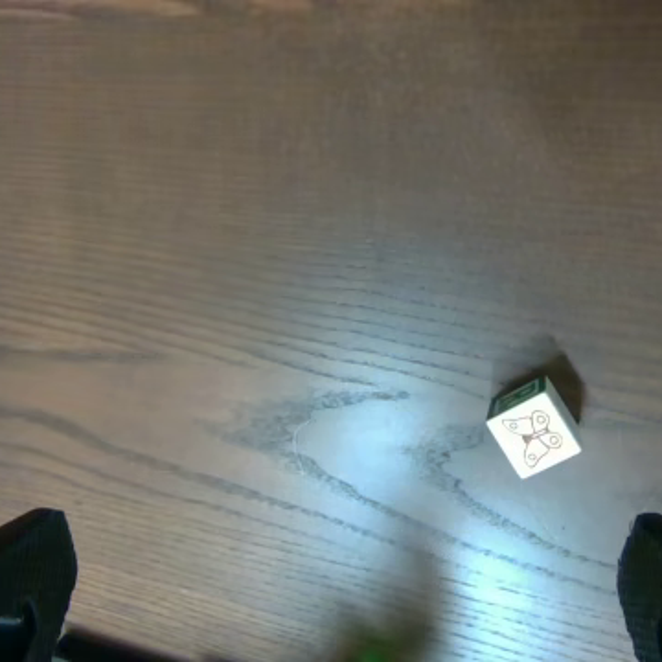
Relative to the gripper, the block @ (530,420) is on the right.
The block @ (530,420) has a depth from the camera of 26 centimeters.
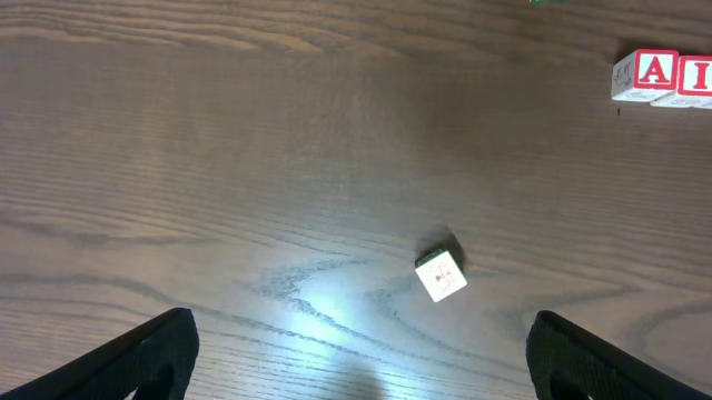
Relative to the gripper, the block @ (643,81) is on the right.
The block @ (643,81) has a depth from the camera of 27 centimeters.
